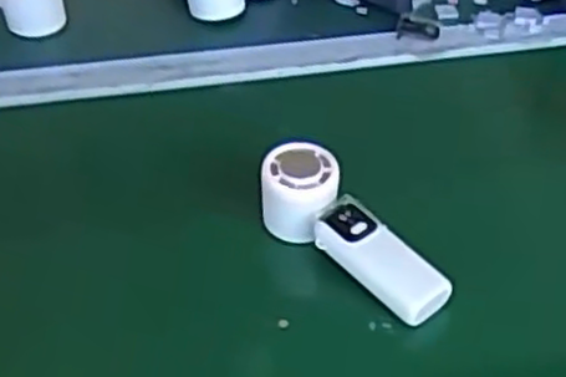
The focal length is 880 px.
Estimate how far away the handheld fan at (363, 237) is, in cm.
63.5
